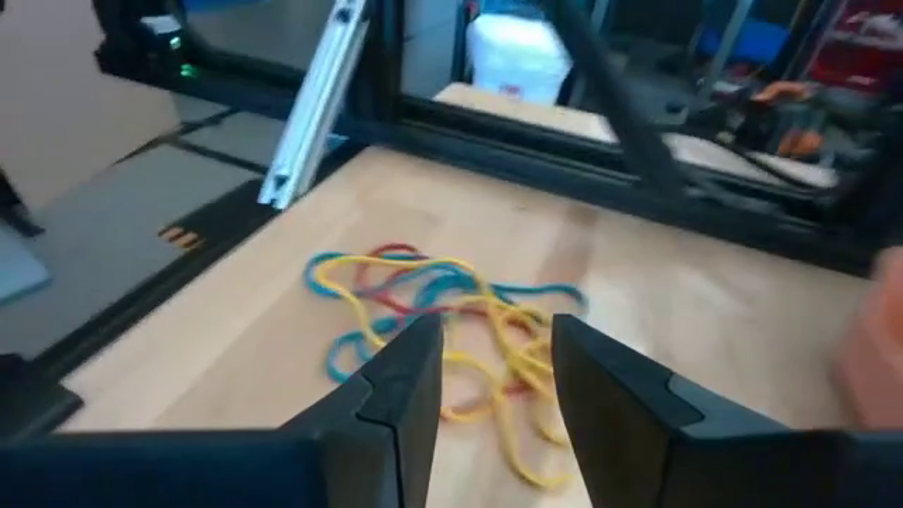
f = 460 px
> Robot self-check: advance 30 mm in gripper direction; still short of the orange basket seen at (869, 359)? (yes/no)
Yes.
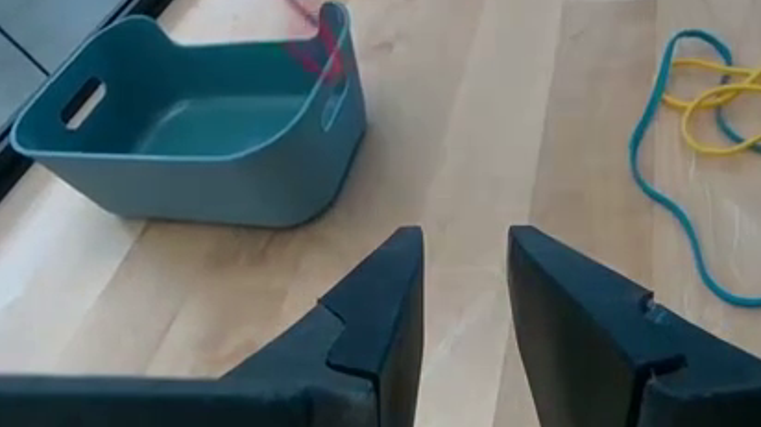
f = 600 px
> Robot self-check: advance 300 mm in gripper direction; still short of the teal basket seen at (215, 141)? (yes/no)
No.
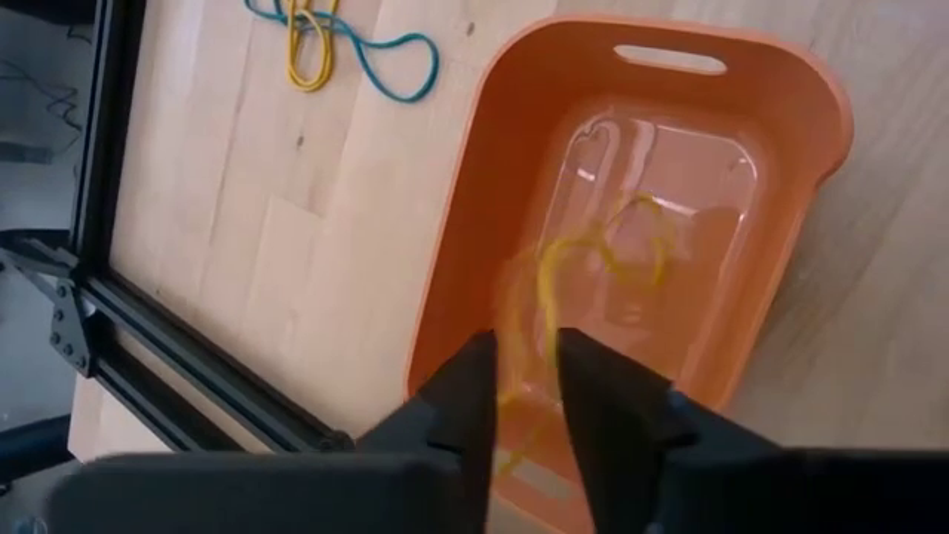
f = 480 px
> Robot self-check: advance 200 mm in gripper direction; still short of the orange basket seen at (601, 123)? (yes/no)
No.
